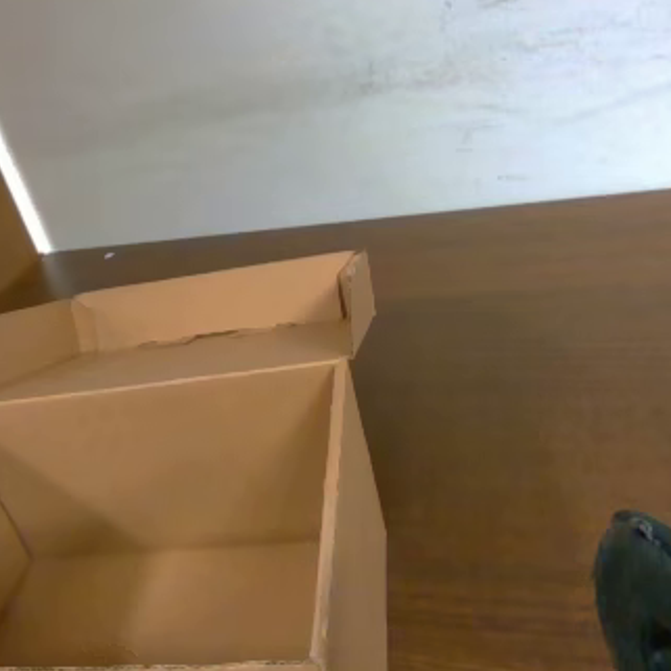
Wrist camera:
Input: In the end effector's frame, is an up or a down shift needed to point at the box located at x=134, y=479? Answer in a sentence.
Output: Move down.
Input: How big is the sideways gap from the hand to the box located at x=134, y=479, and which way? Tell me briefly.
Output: Roughly 6.5 cm to the left.
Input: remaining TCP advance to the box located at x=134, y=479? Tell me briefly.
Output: 18.0 cm ahead.
